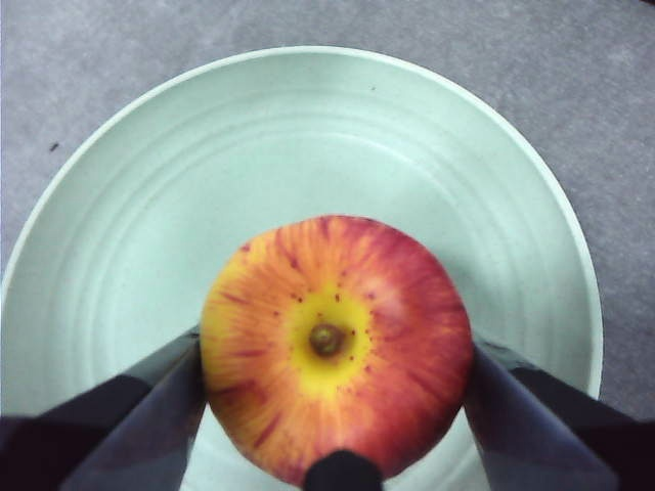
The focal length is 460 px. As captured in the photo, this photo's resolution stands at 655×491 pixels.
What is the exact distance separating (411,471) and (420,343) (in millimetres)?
73

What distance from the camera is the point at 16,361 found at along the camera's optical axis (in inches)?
6.27

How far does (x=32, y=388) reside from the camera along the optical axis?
0.523 ft

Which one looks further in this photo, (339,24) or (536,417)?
(339,24)

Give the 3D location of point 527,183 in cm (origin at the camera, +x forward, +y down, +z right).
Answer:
(15.7, -2.0, 6.5)

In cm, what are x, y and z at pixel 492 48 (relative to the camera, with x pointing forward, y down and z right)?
(20.1, -8.5, 6.8)

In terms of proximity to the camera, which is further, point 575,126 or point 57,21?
point 57,21

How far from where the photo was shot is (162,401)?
9.5 cm

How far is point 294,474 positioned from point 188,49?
200mm

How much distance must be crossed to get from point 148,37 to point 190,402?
0.191 metres

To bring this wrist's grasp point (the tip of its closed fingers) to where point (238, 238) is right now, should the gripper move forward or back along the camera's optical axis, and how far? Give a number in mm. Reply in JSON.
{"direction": "forward", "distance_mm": 53}

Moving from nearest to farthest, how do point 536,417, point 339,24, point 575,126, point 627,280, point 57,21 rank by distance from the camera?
point 536,417
point 627,280
point 575,126
point 339,24
point 57,21

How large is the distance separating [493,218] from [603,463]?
0.341 feet

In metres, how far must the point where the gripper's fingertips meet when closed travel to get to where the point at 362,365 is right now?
0.038

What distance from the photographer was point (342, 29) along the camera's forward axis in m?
0.215

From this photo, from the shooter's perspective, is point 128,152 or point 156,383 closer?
point 156,383

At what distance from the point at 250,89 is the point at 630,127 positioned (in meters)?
0.151

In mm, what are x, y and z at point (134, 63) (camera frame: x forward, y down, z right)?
(223, -87, -97)

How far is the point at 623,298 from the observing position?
162mm

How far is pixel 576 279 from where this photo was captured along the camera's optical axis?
5.66 inches

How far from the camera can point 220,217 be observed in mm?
191

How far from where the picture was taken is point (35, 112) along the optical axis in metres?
0.221

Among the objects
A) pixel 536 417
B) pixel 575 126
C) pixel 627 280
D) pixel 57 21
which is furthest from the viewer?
pixel 57 21

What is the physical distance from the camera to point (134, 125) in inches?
7.02

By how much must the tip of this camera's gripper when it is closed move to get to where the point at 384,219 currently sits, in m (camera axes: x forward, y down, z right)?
(0.049, -0.036, 0.019)

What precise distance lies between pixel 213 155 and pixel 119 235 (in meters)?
0.050

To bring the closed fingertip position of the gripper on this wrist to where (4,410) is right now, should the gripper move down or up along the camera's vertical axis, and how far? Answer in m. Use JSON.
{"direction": "down", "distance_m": 0.029}
